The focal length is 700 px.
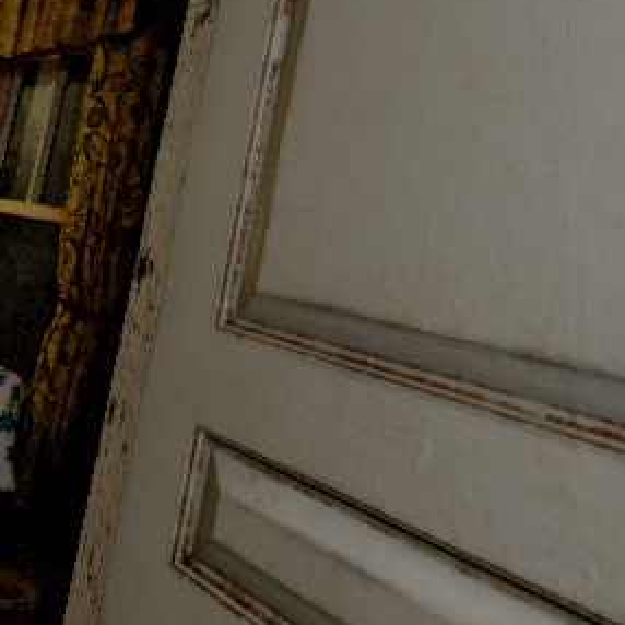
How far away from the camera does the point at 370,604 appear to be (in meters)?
0.96

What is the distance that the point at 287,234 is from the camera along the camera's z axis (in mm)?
1069

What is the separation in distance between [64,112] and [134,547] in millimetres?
2074

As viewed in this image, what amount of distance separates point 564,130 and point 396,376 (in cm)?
36

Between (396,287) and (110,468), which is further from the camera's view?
(110,468)

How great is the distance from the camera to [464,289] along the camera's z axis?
903mm

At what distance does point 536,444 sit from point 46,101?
263 cm

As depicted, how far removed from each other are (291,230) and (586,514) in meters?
0.49

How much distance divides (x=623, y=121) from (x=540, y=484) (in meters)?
0.39

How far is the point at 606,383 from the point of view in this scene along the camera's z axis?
0.82 m

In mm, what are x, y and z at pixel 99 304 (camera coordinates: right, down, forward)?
(-660, -24, 2129)

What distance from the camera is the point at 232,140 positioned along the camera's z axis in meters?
1.15

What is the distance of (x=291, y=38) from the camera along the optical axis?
3.63 ft

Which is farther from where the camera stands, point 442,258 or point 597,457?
point 442,258

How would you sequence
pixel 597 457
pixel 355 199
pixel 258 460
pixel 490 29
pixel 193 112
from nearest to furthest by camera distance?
pixel 597 457 < pixel 490 29 < pixel 355 199 < pixel 258 460 < pixel 193 112

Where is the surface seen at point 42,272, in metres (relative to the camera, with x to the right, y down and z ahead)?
(-1.08, -0.16, 2.70)

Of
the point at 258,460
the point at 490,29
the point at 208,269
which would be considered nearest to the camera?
the point at 490,29

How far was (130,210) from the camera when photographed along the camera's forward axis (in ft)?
6.79

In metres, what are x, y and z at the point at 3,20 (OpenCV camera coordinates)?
(-1.28, -1.20, 2.57)

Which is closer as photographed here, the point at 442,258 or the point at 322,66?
the point at 442,258

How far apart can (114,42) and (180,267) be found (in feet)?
4.44

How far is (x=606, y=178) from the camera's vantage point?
814 millimetres

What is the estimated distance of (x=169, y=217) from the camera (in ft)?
4.20
